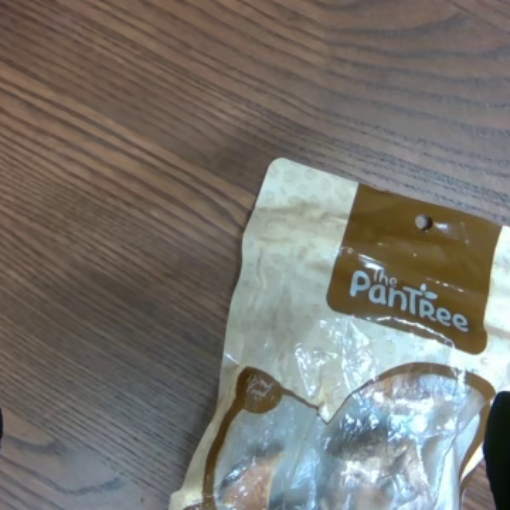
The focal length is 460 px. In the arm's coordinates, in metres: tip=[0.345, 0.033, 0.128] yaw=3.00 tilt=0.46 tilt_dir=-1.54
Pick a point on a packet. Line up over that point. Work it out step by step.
Packet: at (408, 305)
Going straight down, the gripper lands at: (253, 329)
Offset right in the picture: about 0.067 m
Offset up in the picture: about 0.014 m
Picture right, in the arm's axes = (cos(yaw), sin(yaw)) = (cos(3.00), sin(3.00)) = (-0.990, 0.141)
Picture up, in the arm's axes = (-sin(yaw), cos(yaw)) = (-0.141, -0.990)
Move = offset right * picture right + offset up * picture up = 0.067 * (-0.990, 0.141) + 0.014 * (-0.141, -0.990) = (-0.068, -0.004) m
Goal = tip + move = (0.345, 0.033) + (-0.068, -0.004) = (0.277, 0.029) m
Distance to move = sqrt((-0.068)^2 + (-0.004)^2) = 0.068 m
Already lined up (within 0.02 m)? 0.068 >= 0.02, so no
